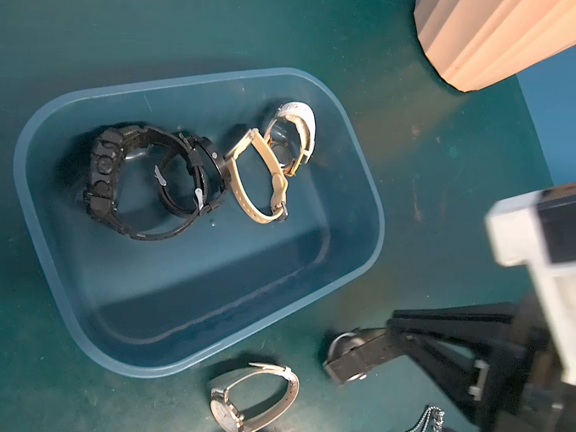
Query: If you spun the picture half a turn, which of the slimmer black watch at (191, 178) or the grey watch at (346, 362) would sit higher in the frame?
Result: the grey watch
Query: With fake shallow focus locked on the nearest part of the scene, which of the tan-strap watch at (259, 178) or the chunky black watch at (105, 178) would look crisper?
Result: the chunky black watch
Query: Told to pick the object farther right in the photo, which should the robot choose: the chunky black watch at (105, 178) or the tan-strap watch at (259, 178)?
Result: the tan-strap watch
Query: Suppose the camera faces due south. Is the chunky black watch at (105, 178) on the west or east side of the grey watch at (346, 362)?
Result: east
